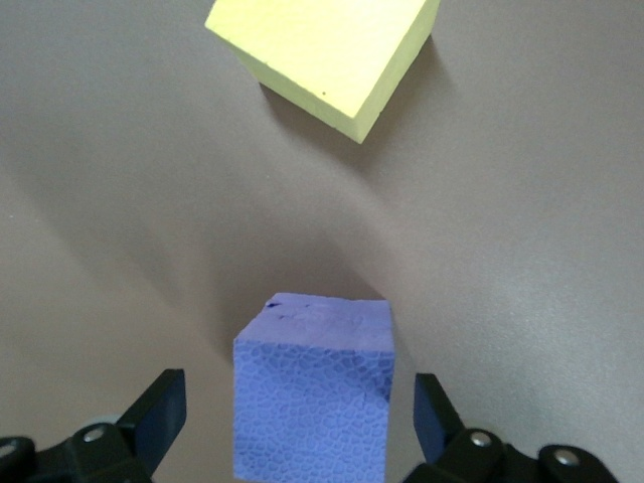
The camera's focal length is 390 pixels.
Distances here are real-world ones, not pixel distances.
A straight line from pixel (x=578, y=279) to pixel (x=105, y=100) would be 253 millimetres long.
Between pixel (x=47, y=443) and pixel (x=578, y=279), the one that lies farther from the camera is pixel (x=47, y=443).
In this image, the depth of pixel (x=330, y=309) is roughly 182 millimetres.
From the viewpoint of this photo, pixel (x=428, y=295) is 196 millimetres away.
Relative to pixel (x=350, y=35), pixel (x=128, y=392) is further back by 100 millimetres.
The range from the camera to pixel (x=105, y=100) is 201 millimetres.
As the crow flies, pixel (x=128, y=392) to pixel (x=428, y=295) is 178 millimetres.
